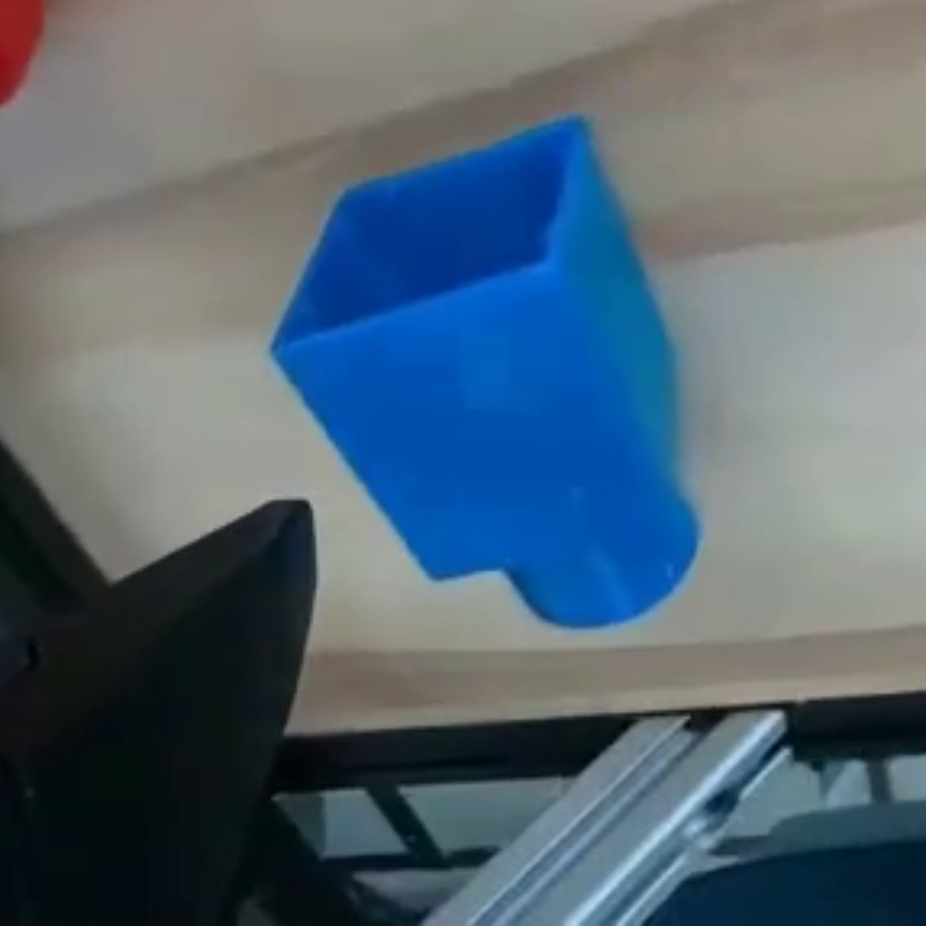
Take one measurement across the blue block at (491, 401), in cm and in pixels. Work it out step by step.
Physical size ≈ 5.9 cm
Endpoints: (407, 173), (574, 627)
Size in pixels = sqrt((574 - 407)^2 + (627 - 173)^2) = 484 px
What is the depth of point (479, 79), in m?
0.12
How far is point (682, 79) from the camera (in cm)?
11.7
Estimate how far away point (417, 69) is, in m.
0.12
